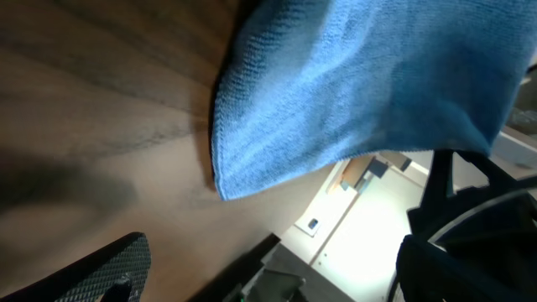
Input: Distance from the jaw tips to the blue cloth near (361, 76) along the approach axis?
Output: ~115 millimeters
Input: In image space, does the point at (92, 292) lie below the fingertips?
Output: Yes
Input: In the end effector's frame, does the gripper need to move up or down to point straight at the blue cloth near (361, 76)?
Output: Up
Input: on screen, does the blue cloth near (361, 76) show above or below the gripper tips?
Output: Above
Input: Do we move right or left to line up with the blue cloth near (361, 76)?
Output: Right
